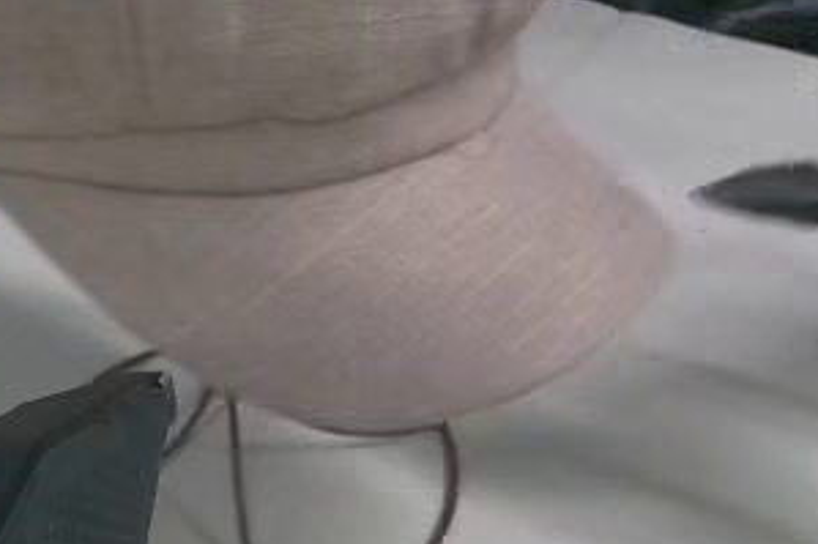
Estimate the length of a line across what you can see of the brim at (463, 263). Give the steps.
Physical span ≈ 14.4 cm
Edge pixels: (115, 315), (665, 234)
Apparent span = √((665 − 115)² + (315 − 234)²) = 556 px
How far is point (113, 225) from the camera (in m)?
0.226
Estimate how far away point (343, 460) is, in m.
0.377
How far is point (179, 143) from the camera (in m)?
0.211
